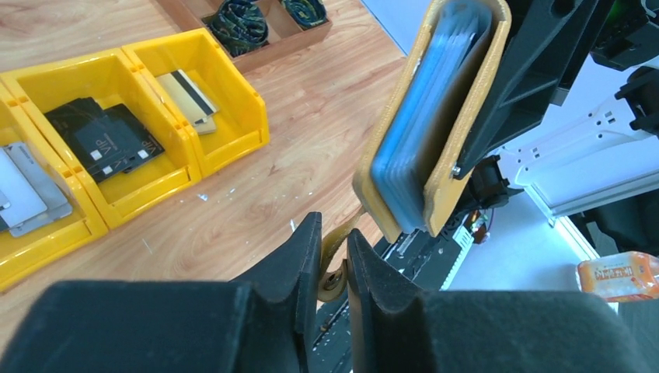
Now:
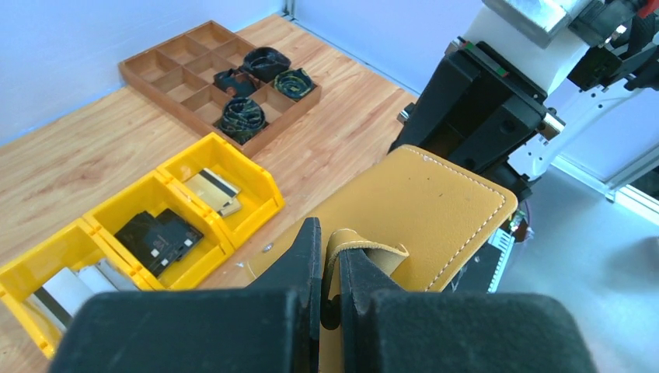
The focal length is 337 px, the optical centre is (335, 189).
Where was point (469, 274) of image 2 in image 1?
[431, 264]
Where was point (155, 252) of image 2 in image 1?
[96, 154]
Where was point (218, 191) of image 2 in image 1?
[192, 102]
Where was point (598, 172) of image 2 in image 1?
[548, 198]
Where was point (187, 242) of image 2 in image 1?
[142, 154]
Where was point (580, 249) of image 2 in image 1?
[521, 262]
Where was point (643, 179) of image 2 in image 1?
[576, 213]
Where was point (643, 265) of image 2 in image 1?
[560, 287]
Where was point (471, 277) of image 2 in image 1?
[432, 267]
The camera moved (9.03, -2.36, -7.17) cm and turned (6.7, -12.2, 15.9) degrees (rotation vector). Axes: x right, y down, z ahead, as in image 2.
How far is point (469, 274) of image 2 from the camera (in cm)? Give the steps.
Match in image 1: (431, 264)
Lens distortion: small
Corrected for the turn = (431, 264) rotated by (-6.7, 12.2, -15.9) degrees = (544, 272)
Shift in x = 544 - 469 = 75 px
Pixels from centre = 544 - 335 = 209 px
Depth = (focal length * move right - pixels from centre * move ahead) / shift = (337 * 9.03 - 209 * (-7.17)) / 75 = (3043.11 - (-1498.53)) / 75 = 4541.64 / 75 = 60.6 cm
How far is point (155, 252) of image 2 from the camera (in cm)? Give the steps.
Match in image 1: (96, 154)
Lens distortion: small
Corrected for the turn = (96, 154) rotated by (-6.7, 12.2, -15.9) degrees = (194, 245)
Shift in x = 194 - 155 = 39 px
Pixels from centre = 194 - 335 = -141 px
Depth = (focal length * move right - pixels from centre * move ahead) / shift = (337 * 9.03 - (-141) * (-7.17)) / 39 = (3043.11 - 1010.97) / 39 = 2032.14 / 39 = 52.1 cm
